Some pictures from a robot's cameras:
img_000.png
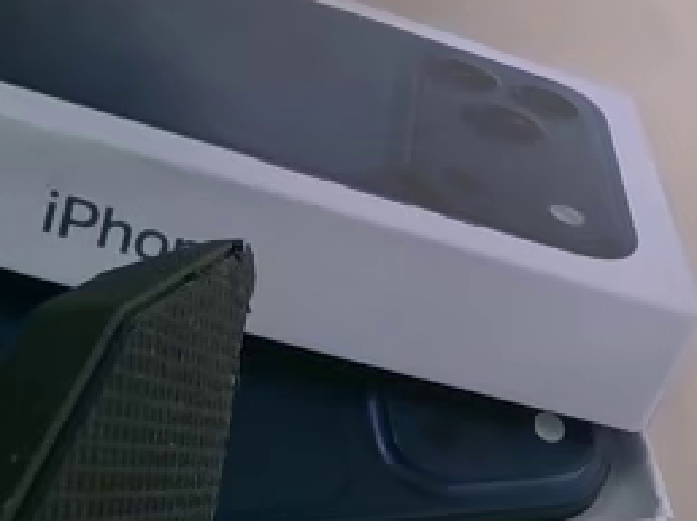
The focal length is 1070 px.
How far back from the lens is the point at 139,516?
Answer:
approximately 7.7 cm
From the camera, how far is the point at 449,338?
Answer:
approximately 16.9 cm
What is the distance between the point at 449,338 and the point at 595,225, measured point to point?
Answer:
approximately 3.1 cm
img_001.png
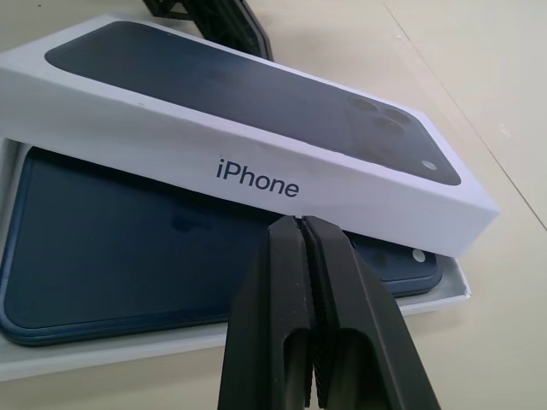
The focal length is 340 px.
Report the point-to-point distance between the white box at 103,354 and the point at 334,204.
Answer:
approximately 8.1 cm
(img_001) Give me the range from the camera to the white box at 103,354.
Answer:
approximately 8.9 cm
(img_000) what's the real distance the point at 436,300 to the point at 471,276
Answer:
approximately 0.7 cm
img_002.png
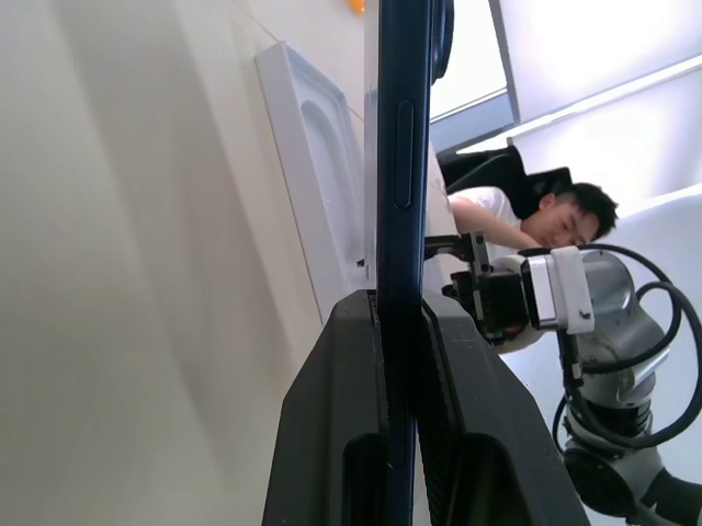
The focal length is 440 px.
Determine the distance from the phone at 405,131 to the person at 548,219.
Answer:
approximately 129.8 cm
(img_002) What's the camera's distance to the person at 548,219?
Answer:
approximately 124.2 cm
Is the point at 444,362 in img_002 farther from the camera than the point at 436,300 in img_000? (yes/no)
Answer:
no
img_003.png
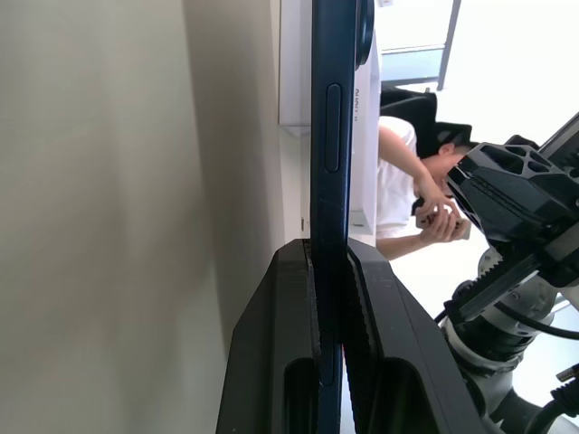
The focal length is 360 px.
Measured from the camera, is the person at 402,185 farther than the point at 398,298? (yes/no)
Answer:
yes
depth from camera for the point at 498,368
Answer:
approximately 28.6 cm
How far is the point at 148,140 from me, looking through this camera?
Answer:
approximately 7.3 cm
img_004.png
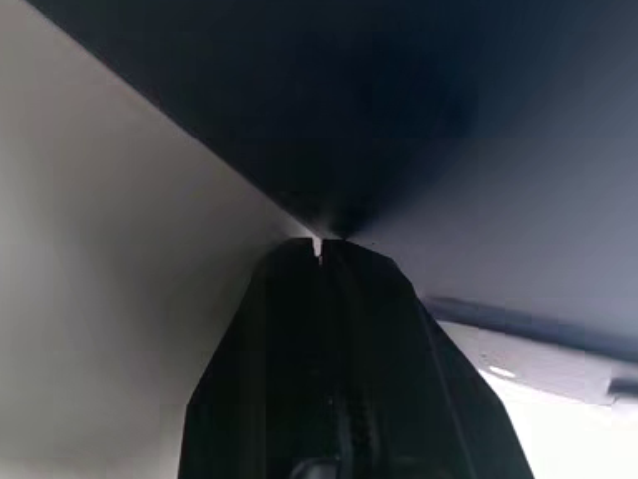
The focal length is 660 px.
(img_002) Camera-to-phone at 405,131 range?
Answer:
approximately 7.9 cm
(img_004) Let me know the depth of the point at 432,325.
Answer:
approximately 7.4 cm
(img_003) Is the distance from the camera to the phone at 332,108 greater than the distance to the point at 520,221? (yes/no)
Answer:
no
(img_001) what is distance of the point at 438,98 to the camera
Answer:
approximately 23.7 cm
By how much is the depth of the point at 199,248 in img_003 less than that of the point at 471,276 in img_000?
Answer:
7.0 cm
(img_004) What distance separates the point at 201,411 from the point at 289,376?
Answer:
approximately 0.9 cm
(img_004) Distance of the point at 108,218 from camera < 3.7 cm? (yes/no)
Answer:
no
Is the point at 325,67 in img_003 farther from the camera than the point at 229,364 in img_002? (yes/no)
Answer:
no
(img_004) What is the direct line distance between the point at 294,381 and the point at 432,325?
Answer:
approximately 1.8 cm
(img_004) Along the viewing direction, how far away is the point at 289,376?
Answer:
approximately 6.5 cm
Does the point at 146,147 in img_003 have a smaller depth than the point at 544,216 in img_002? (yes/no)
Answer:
yes
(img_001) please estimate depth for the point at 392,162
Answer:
approximately 11.9 cm
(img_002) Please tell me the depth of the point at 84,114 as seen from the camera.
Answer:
approximately 12.9 cm
